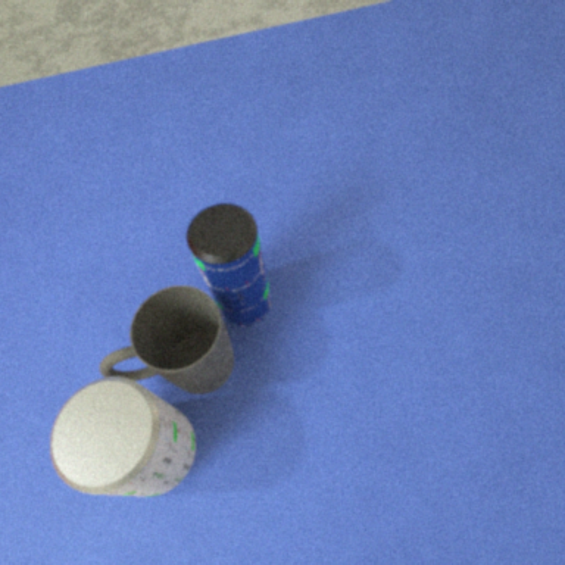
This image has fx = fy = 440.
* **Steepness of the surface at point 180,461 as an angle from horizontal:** 90°
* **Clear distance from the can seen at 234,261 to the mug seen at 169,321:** 0.009 m
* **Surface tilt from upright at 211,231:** 90°
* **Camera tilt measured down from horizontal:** 63°
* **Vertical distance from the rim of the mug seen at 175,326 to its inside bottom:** 0.090 m
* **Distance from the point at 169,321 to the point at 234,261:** 0.112 m
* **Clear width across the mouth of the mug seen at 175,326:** 0.068 m
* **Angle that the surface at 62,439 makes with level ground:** 0°
